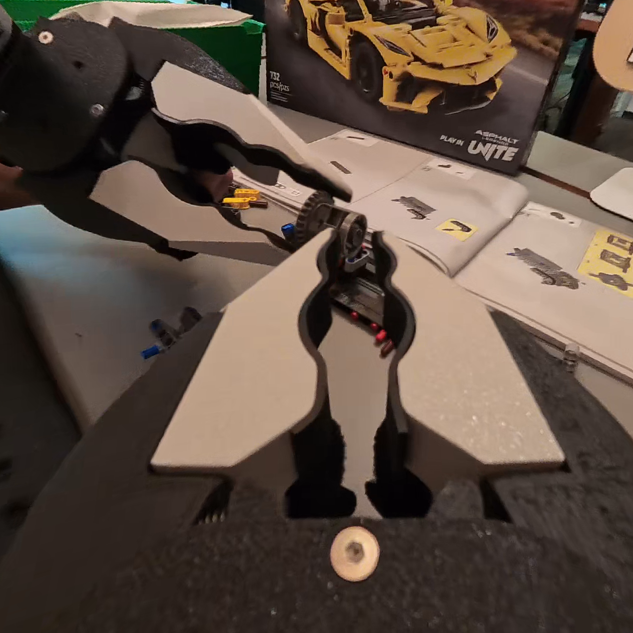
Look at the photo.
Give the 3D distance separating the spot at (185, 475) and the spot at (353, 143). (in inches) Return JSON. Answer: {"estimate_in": 18.9}
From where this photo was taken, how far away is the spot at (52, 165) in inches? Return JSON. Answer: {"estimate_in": 7.1}
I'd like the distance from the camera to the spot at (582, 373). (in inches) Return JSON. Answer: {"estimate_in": 9.5}
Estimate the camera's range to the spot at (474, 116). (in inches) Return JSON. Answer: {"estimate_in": 16.9}
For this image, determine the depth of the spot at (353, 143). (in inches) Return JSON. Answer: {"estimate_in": 18.8}
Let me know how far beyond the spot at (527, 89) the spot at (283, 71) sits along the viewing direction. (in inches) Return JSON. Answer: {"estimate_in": 6.3}
